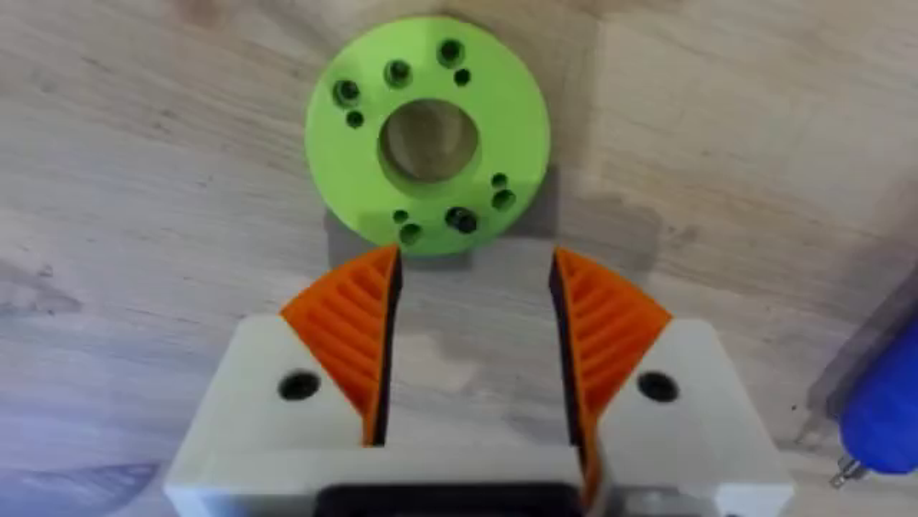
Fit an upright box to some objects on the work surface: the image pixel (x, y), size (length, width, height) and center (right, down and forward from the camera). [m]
1. green ring disc: [393, 65], [0.087, 0.085, 0.021], [-0.012, -0.046, 0.202] m

